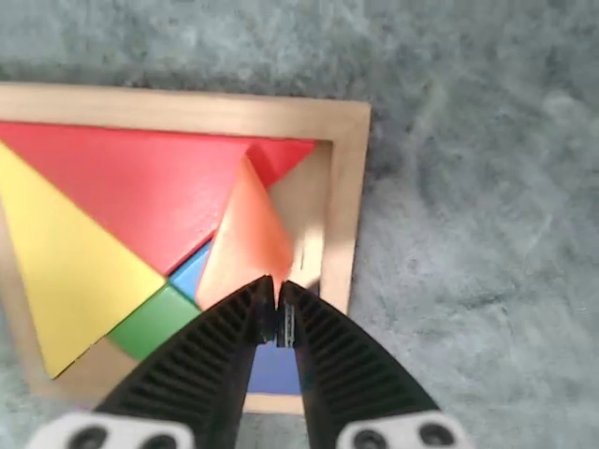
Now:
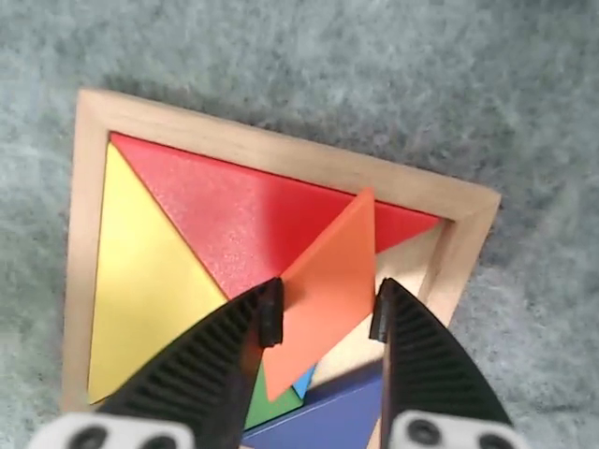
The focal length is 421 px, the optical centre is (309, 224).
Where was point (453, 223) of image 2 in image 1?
[332, 143]
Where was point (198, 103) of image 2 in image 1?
[63, 73]
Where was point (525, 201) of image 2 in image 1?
[400, 107]
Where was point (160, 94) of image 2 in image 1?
[27, 73]
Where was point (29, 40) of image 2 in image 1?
out of view
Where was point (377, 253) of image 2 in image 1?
[268, 184]
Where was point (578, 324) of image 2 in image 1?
[482, 215]
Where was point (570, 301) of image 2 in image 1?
[468, 195]
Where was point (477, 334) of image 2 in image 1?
[390, 244]
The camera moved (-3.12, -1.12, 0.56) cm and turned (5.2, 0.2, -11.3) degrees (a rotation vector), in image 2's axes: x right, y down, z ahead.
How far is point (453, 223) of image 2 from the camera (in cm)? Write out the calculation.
Match in image 1: (332, 143)
Lens distortion: small
Without the rotation = (332, 143) rotated by (-5.2, -0.2, 11.3) degrees = (342, 188)
Parallax in x = 342 − 453 = -111 px
Pixels from centre = 342 − 309 = 33 px
Depth = (focal length × move right − pixels from centre × move ahead) / parallax = (421 × (-3.12) − 33 × 0.56) / (-111) = (-1313.52 − 18.48) / (-111) = -1332 / (-111) = 12.0 cm
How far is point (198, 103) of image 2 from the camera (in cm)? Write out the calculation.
Match in image 1: (63, 73)
Lens distortion: small
Without the rotation = (63, 73) rotated by (-5.2, -0.2, 11.3) degrees = (99, 71)
Parallax in x = 99 − 198 = -99 px
Pixels from centre = 99 − 309 = -210 px
Depth = (focal length × move right − pixels from centre × move ahead) / parallax = (421 × (-3.12) − (-210) × 0.56) / (-99) = (-1313.52 − (-117.6)) / (-99) = -1195.92 / (-99) = 12.1 cm
